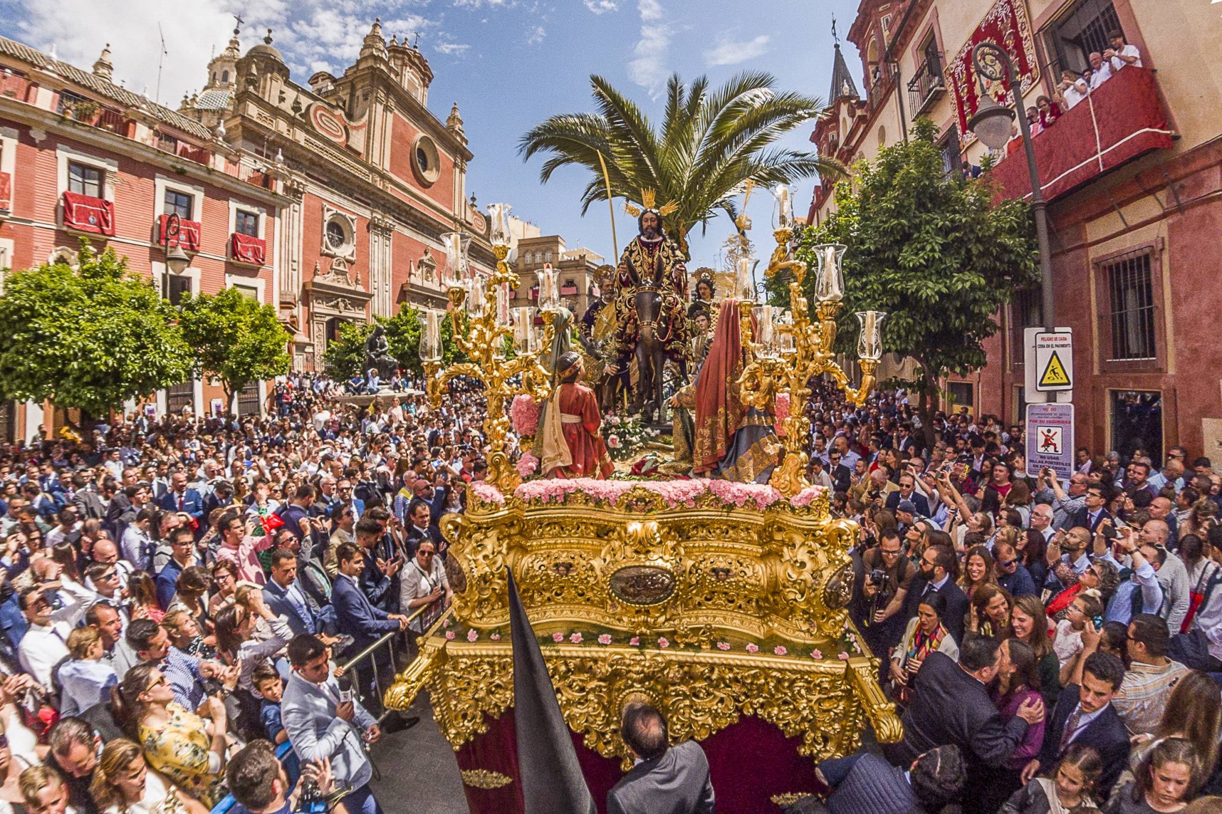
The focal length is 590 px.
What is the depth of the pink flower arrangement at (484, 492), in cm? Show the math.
Edges: (467, 491), (505, 501)
Actual size ~ 30.2 cm
Apparent size = sqrt((505 - 467)**2 + (501 - 491)**2) = 39 px
Distance = focal length * actual size / apparent size = 590 * 30.2 / 39 = 456.9 cm
